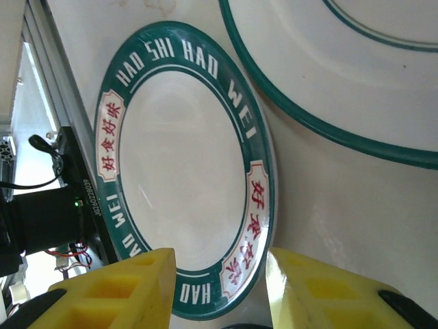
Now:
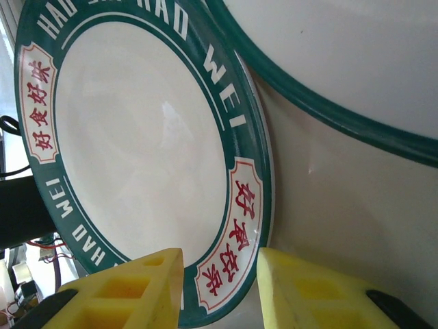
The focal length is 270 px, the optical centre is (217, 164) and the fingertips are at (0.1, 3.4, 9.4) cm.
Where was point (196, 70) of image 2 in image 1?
[223, 99]
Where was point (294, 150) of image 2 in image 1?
[295, 155]
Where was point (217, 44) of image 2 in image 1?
[236, 78]
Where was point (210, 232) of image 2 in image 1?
[232, 230]
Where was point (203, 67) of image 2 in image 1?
[228, 96]
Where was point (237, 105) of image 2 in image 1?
[250, 121]
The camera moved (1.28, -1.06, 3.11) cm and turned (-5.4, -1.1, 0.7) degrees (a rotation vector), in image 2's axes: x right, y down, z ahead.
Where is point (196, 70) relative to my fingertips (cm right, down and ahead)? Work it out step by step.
In image 1: (223, 99)
Lens distortion: small
With the camera's turn undone = (223, 99) rotated by (5.4, 1.1, -0.7) degrees = (227, 71)
Shift in x = 227 − 196 = 31 px
Pixels from centre = 227 − 217 = 10 px
Depth = (focal length × move right − pixels from centre × move ahead) / shift = (270 × 1.28 − 10 × 3.11) / 31 = (345.6 − 31.1) / 31 = 314.5 / 31 = 10.1 cm
Right of the camera = (x − centre x) × depth / focal length = (196 − 217) × 10.1 / 270 = -0.8 cm
Down from the camera = (y − centre y) × depth / focal length = (70 − 164) × 10.1 / 270 = -3.5 cm
From the fingertips = (right, down, depth) − fingertips = (-0.8, -3.5, 10.1) − (0.1, 3.4, 9.4) = (-0.9, -6.9, 0.7) cm
Between the fingers? no
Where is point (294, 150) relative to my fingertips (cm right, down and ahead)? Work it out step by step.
In image 1: (295, 155)
Lens distortion: small
With the camera's turn undone = (295, 155) rotated by (5.4, 1.1, -0.7) degrees = (301, 128)
Shift in y = 128 − 150 = -22 px
Pixels from centre = 128 − 164 = -36 px
Depth = (focal length × move down − pixels from centre × move ahead) / shift = (270 × (-1.06) − (-36) × 3.11) / (-22) = (-286.2 − (-111.96)) / (-22) = -174.24 / (-22) = 7.9 cm
Right of the camera = (x − centre x) × depth / focal length = (294 − 217) × 7.9 / 270 = 2.3 cm
Down from the camera = (y − centre y) × depth / focal length = (150 − 164) × 7.9 / 270 = -0.4 cm
From the fingertips = (right, down, depth) − fingertips = (2.3, -0.4, 7.9) − (0.1, 3.4, 9.4) = (2.2, -3.8, -1.5) cm
Between the fingers? no
